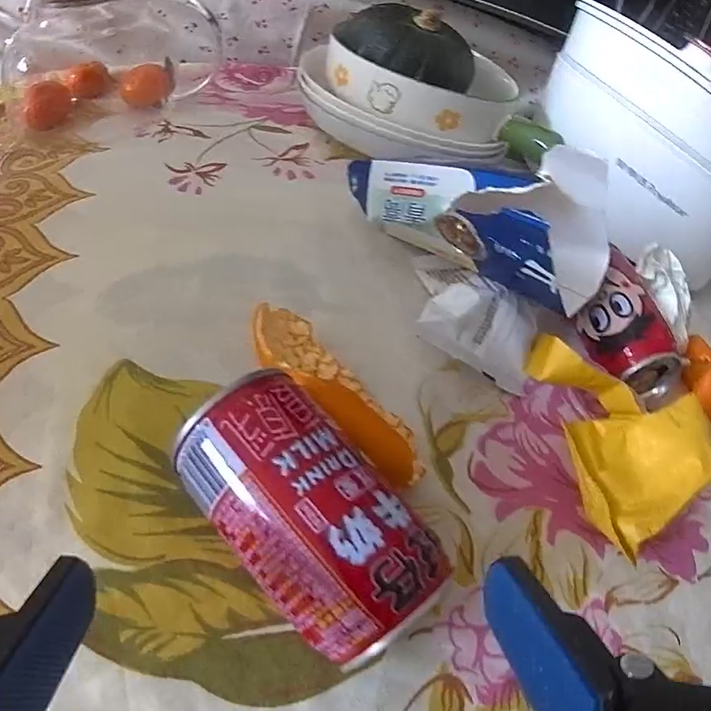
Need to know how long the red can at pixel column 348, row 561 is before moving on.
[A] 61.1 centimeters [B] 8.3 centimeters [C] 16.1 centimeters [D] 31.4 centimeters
B
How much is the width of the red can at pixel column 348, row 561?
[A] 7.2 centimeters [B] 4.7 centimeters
B
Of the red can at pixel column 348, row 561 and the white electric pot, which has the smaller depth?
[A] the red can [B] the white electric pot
A
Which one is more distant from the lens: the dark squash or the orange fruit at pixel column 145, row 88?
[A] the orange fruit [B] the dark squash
A
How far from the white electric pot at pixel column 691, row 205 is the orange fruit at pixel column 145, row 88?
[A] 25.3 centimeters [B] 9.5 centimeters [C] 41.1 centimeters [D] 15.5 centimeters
C
